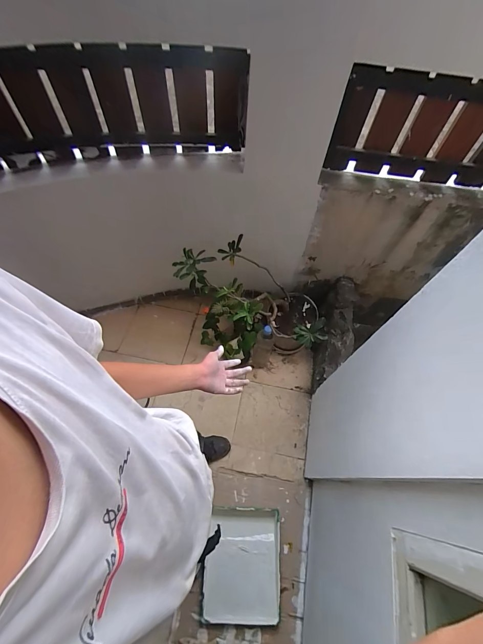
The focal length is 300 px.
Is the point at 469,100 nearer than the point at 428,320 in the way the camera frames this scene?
No

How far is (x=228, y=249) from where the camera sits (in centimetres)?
118.7

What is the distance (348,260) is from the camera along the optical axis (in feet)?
4.391

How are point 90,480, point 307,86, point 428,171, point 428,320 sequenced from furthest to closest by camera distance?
point 428,171 → point 307,86 → point 428,320 → point 90,480

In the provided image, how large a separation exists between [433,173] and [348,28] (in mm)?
553

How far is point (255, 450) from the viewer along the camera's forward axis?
1.330m

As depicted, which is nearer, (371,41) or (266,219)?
(371,41)

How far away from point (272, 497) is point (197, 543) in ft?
3.032

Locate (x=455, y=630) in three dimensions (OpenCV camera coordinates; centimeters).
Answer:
(17.9, 25.8, 24.9)

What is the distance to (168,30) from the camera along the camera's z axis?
69.3 cm

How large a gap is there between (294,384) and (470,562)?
103.7 centimetres

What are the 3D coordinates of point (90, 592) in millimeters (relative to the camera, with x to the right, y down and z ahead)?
(-108, 193, 213)

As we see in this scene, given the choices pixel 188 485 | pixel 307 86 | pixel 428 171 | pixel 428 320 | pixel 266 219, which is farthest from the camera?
pixel 266 219

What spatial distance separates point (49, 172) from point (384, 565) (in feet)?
5.699

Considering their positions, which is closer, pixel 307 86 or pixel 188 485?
pixel 188 485

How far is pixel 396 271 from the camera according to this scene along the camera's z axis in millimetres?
1351

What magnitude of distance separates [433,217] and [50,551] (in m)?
1.312

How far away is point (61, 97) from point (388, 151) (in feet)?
3.231

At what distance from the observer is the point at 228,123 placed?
0.934 metres

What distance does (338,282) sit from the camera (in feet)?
4.811

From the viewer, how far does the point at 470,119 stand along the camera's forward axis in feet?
2.811

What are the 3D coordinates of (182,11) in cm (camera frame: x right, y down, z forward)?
(-13.1, -69.3, 66.5)

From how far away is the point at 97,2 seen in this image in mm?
634
